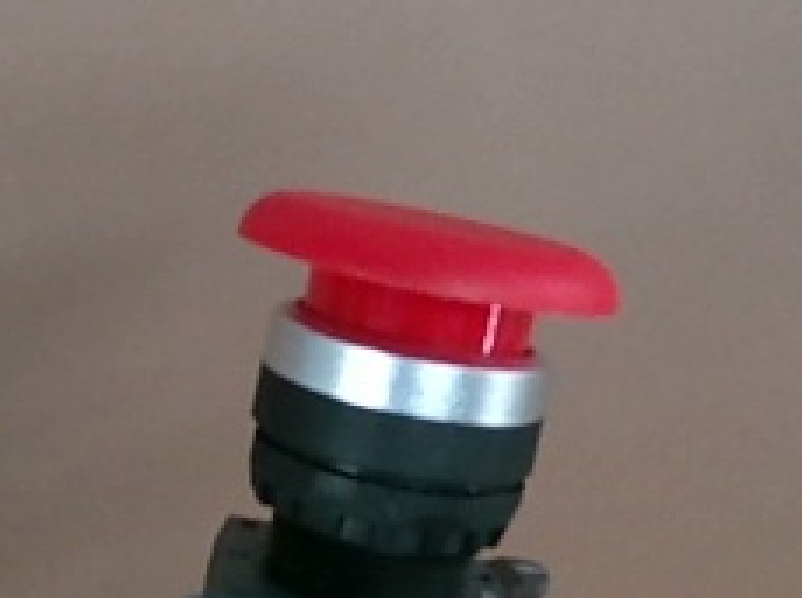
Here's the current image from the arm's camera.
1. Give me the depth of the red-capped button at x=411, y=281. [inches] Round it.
5 in
